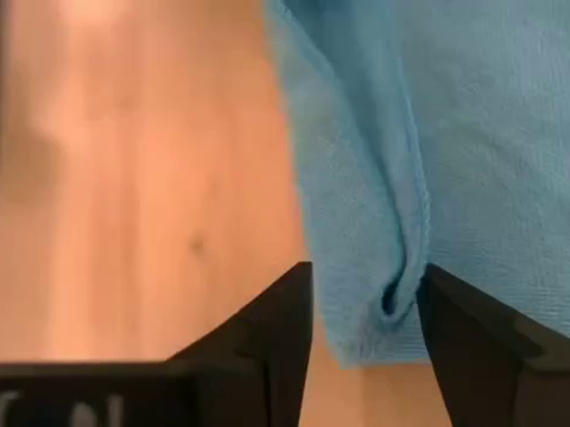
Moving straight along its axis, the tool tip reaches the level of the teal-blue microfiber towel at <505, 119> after 0.049 meters.
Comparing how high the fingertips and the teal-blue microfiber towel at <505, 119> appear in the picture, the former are lower.
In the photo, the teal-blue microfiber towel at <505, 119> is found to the right of the gripper.
